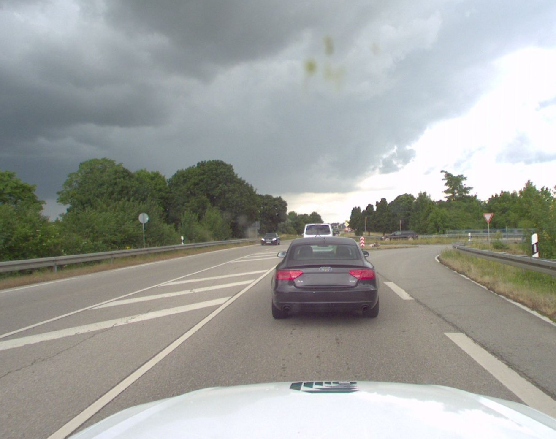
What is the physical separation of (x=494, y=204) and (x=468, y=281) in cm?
7297

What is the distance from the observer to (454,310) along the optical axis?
7.17m

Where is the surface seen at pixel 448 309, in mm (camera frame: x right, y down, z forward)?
(3179, 1643, 7280)

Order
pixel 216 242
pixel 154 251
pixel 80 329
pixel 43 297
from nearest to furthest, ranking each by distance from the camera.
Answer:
1. pixel 80 329
2. pixel 43 297
3. pixel 154 251
4. pixel 216 242

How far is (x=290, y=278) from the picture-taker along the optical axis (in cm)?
620

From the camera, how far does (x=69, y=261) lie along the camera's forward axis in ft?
54.1

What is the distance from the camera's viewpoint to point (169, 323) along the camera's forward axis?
7.09 meters

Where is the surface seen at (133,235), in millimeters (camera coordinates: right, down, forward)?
(-7965, 880, 23906)

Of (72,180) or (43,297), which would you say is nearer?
(43,297)

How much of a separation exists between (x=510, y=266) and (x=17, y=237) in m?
17.4

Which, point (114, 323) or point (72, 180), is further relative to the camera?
point (72, 180)

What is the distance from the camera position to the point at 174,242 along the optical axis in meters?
32.9

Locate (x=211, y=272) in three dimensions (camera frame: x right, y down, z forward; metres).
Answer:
(-2.45, 2.00, 15.99)

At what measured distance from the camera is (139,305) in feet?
29.1

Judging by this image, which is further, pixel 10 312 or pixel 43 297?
pixel 43 297

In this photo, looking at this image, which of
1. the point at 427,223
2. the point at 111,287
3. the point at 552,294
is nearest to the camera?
the point at 552,294

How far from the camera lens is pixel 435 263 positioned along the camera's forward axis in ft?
58.5

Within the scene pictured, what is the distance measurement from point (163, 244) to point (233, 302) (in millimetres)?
22859

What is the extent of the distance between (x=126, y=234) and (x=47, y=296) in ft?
43.7

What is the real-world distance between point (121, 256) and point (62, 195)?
51.0m

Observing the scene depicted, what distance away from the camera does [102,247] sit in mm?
21588

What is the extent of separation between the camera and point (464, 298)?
835cm

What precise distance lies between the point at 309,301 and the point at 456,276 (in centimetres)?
827
